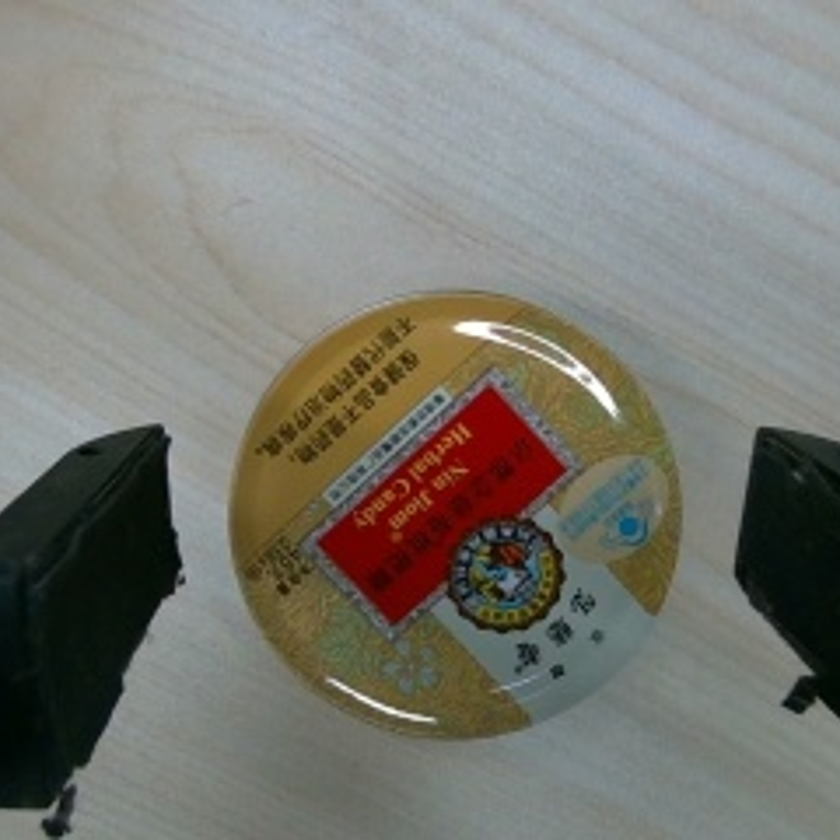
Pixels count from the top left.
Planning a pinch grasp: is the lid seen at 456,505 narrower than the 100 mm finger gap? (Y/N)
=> Y
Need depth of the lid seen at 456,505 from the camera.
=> Approx. 4.6 in
